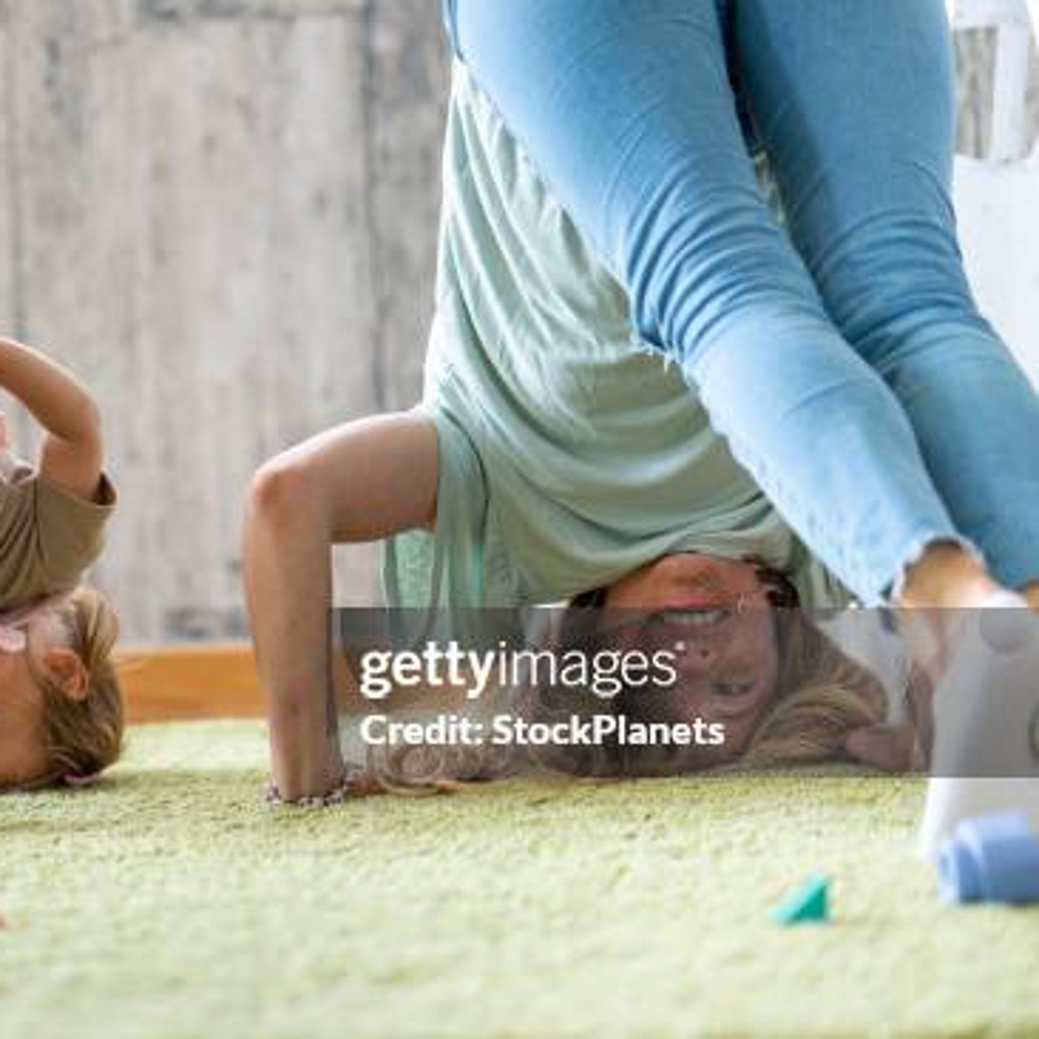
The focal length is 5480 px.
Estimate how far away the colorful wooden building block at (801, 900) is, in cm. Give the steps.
Edges: (773, 910), (830, 910)
Physical size ≈ 4.4 cm
Size in pixels = 830 - 773 = 57 px
Distance from the camera = focal length * physical size / size in pixels = 5480 * 4.4 / 57 = 423.0 cm
